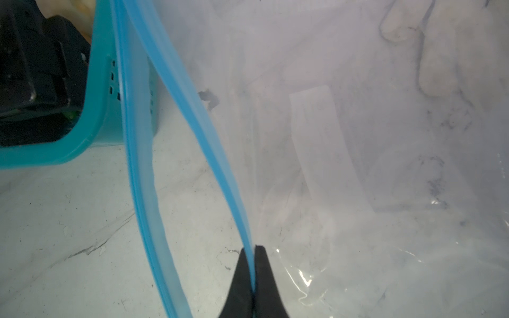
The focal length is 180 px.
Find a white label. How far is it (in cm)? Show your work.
Location: (325, 146)
Endpoints: (303, 90), (341, 204)
Size in pixels = sqrt((341 - 303)**2 + (204 - 90)**2) = 120 px
Actual size ~ 12.1 cm
Distance = focal length * actual size / size in pixels = 180 * 12.1 / 120 = 18.1 cm
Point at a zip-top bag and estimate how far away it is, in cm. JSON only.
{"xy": [358, 138], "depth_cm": 18.7}
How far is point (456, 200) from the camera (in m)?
0.168
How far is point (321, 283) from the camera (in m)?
0.172
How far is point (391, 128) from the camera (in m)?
0.185
